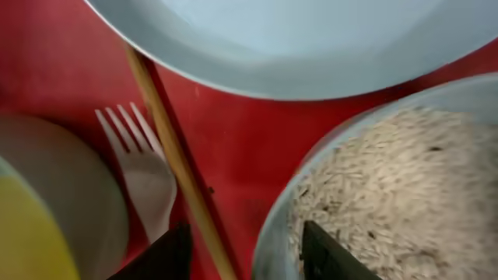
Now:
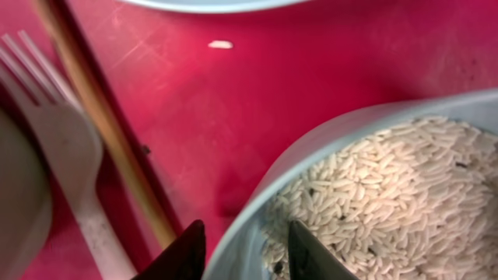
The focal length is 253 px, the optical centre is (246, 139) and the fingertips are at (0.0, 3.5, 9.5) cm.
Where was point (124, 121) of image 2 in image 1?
[195, 168]
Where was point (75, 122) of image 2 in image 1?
[157, 166]
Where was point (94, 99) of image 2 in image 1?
[175, 150]
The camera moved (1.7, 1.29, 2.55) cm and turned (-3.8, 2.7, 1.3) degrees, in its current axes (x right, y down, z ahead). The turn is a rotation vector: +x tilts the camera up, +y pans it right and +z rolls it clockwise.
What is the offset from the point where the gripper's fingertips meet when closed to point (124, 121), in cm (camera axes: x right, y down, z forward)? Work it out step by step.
Same point in image 1: (195, 168)
Lens distortion: small
Without the rotation = (195, 168) rotated by (3.8, -2.7, -1.3) degrees = (183, 153)
Disparity in x = 183 − 124 = 59 px
Pixels from centre = 183 − 246 = -63 px
Depth = (focal length × move right − pixels from centre × move ahead) ÷ disparity = (253 × 1.7 − (-63) × 2.55) ÷ 59 = (430.1 − (-160.65)) ÷ 59 = 590.75 ÷ 59 = 10.0 cm
Right of the camera = (x − centre x) × depth ÷ focal length = (124 − 246) × 10.0 ÷ 253 = -4.8 cm
Down from the camera = (y − centre y) × depth ÷ focal length = (121 − 139) × 10.0 ÷ 253 = -0.7 cm
From the fingertips = (right, down, depth) − fingertips = (-4.8, -0.7, 10.0) − (0.0, 3.5, 9.5) = (-4.8, -4.2, 0.5) cm
Would closing now pinch that exact spot? no
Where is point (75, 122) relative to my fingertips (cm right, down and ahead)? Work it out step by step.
Same point in image 1: (157, 166)
Lens distortion: small
Without the rotation = (157, 166) rotated by (3.8, -2.7, -1.3) degrees = (144, 152)
Disparity in x = 144 − 75 = 69 px
Pixels from centre = 144 − 246 = -102 px
Depth = (focal length × move right − pixels from centre × move ahead) ÷ disparity = (253 × 1.7 − (-102) × 2.55) ÷ 69 = (430.1 − (-260.1)) ÷ 69 = 690.2 ÷ 69 = 10.0 cm
Right of the camera = (x − centre x) × depth ÷ focal length = (75 − 246) × 10.0 ÷ 253 = -6.8 cm
Down from the camera = (y − centre y) × depth ÷ focal length = (122 − 139) × 10.0 ÷ 253 = -0.7 cm
From the fingertips = (right, down, depth) − fingertips = (-6.8, -0.7, 10.0) − (0.0, 3.5, 9.5) = (-6.8, -4.2, 0.5) cm
Would closing now pinch that exact spot? no
